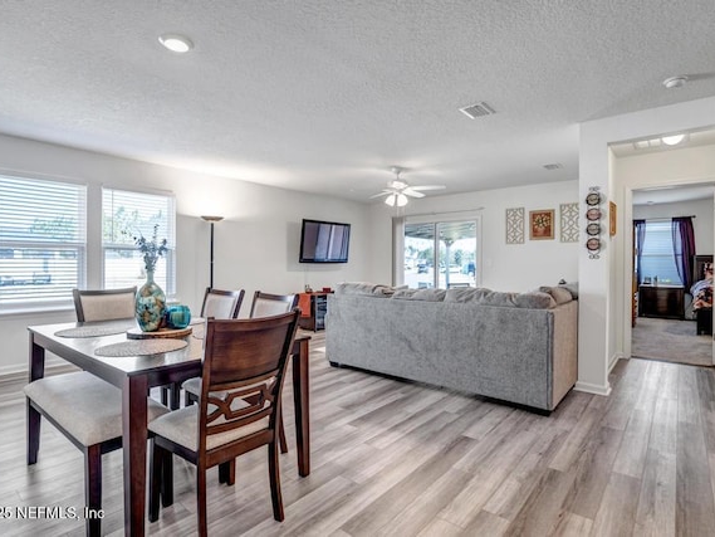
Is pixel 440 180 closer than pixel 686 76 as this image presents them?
No

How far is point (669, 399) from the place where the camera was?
131 inches

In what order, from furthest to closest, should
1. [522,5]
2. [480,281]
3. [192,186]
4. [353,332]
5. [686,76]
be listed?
1. [480,281]
2. [192,186]
3. [353,332]
4. [686,76]
5. [522,5]

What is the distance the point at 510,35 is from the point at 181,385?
2893 mm

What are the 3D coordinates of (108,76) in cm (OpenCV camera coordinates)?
(-170, -131, 273)

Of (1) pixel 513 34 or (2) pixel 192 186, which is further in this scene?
(2) pixel 192 186

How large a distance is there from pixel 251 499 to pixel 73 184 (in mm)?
4200

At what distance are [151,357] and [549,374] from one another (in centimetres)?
263

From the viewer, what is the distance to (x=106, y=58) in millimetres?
2493

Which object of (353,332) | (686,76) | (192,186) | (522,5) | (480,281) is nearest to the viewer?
(522,5)

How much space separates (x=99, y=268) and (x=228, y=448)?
397cm

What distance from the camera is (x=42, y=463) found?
7.52ft

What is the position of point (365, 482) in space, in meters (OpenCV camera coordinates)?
(0.04, 1.13, 2.08)

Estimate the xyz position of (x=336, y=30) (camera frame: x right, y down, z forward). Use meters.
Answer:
(-0.12, -1.31, 2.18)

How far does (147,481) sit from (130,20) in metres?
2.43

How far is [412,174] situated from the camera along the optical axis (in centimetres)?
572

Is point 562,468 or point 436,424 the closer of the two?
point 562,468

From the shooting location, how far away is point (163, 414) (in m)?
1.86

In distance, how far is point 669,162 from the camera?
4.31 meters

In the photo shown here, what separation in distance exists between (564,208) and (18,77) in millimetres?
6589

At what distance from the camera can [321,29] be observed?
217cm

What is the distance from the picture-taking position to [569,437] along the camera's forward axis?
2601 mm

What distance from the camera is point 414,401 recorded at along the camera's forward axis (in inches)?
129
